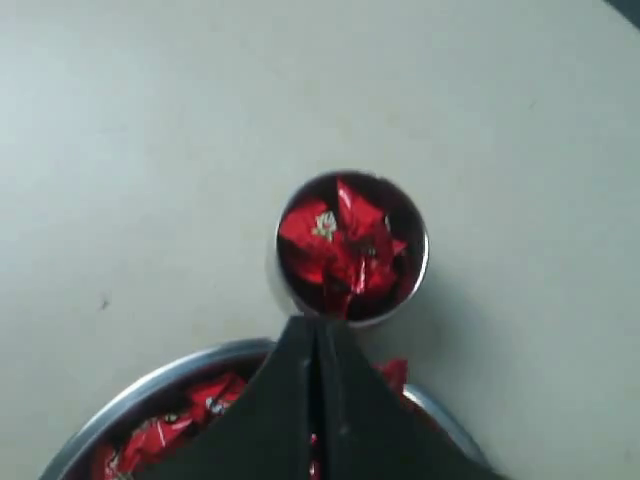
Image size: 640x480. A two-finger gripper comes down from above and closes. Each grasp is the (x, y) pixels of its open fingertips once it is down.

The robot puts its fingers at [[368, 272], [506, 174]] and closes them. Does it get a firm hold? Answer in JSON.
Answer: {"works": false, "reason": "finger_hits_object"}

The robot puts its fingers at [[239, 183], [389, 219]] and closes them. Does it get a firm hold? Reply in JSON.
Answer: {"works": false, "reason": "finger_hits_object"}

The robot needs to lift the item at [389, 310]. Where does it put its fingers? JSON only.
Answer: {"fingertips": [[275, 194], [413, 318]]}

